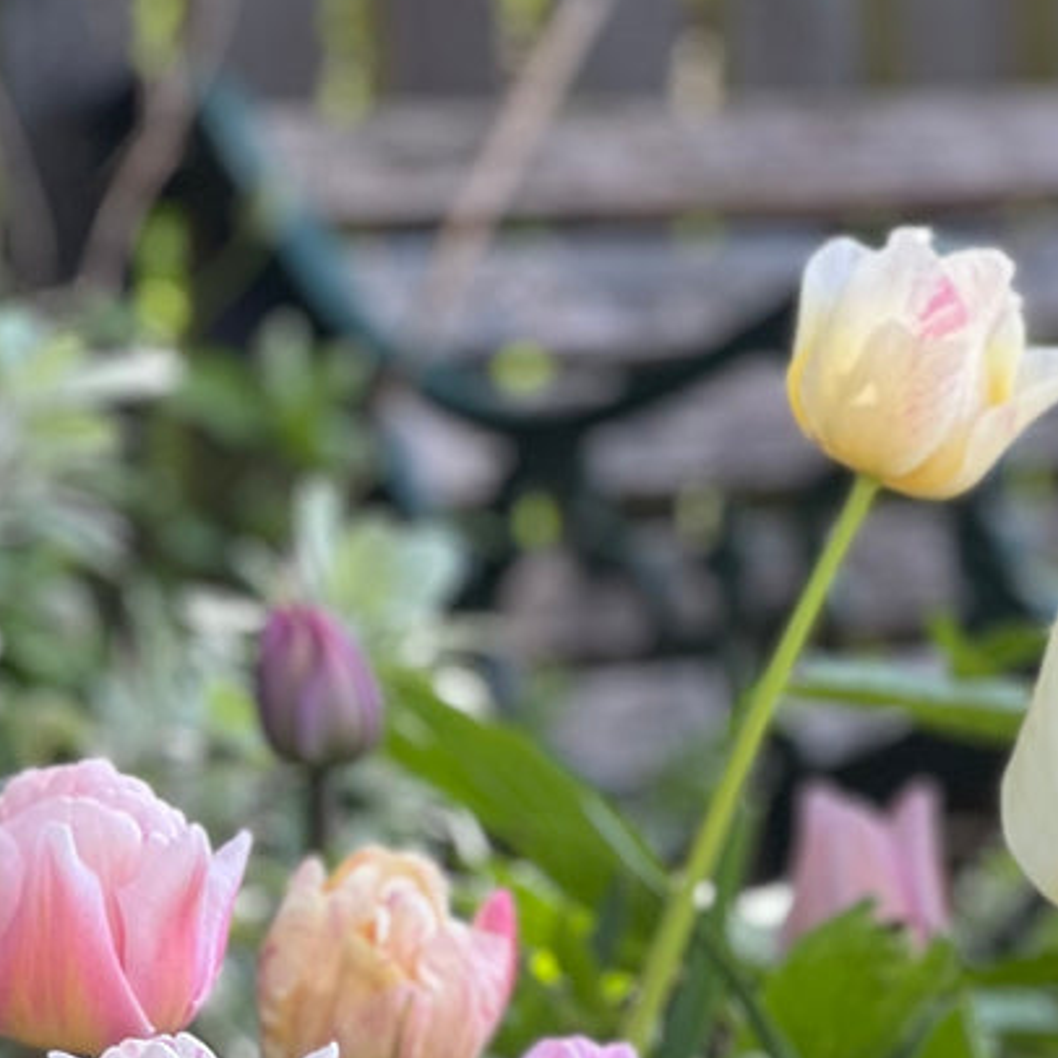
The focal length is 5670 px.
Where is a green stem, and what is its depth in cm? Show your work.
Position in the image: (736, 775)
Opposite edges: (629, 1035), (863, 472)
Apparent span = √((863 − 629)² + (1035 − 472)²) = 610 px
True span ≈ 10.0 cm
Distance from the camera = focal length × true span ÷ apparent span = 5670 × 10.0 ÷ 610 = 93.0 cm
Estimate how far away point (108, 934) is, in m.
0.819
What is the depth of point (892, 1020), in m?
1.085
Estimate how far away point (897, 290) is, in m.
0.897
